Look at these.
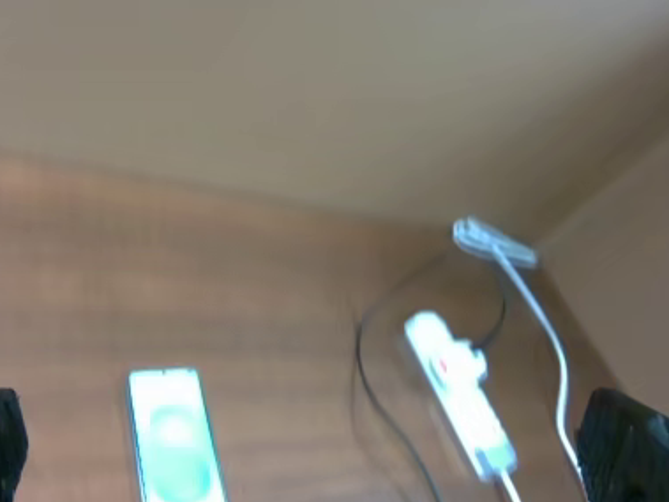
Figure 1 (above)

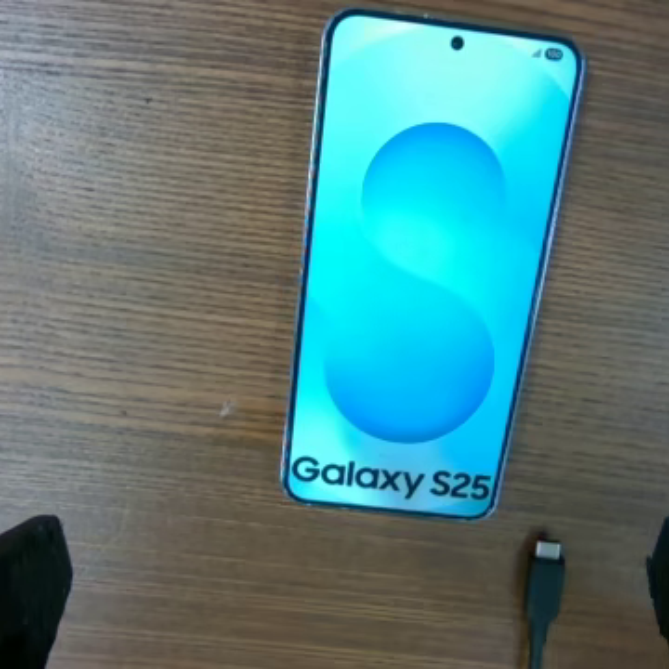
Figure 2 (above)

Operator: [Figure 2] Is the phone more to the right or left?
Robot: right
